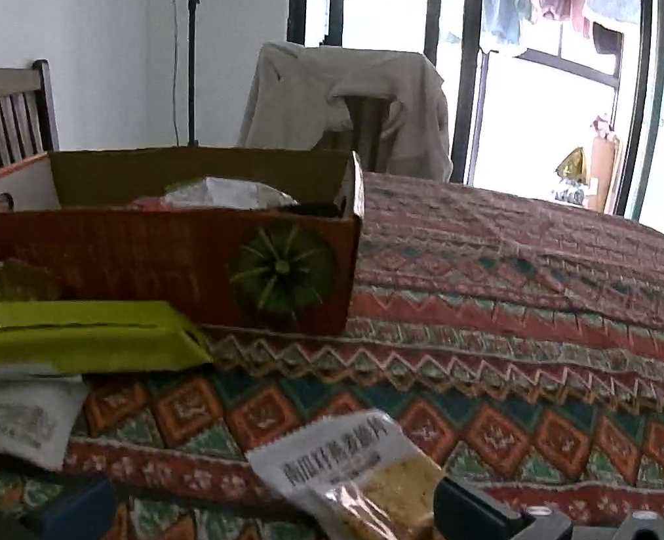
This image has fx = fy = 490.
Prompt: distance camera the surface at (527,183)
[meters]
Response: 3.592 m

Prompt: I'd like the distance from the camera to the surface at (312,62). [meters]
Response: 1.177 m

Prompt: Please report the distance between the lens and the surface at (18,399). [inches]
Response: 6.9 in

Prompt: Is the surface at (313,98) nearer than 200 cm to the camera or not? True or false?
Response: true

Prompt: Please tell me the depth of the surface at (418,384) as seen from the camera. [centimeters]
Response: 24.2 cm

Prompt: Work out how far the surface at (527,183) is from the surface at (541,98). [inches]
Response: 27.3 in

